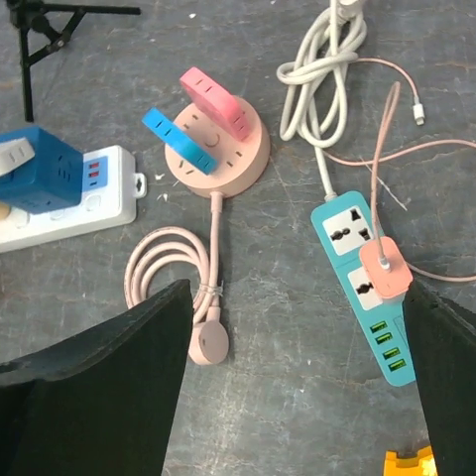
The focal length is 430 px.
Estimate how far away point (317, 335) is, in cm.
37.1
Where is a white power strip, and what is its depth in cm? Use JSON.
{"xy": [25, 230], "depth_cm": 43.4}
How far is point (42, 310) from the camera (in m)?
0.44
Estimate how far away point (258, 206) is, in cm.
41.5
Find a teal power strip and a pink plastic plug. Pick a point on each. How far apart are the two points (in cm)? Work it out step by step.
Teal power strip: at (340, 218), depth ≈ 36.1 cm
Pink plastic plug: at (390, 278), depth ≈ 29.7 cm
Gap in the image plane ≈ 5.3 cm
Depth gap = 36.1 - 29.7 = 6.4 cm
Straight-line distance = sqrt(gap in the image plane^2 + depth gap^2) = sqrt(5.3^2 + 6.4^2) = 8.3 cm
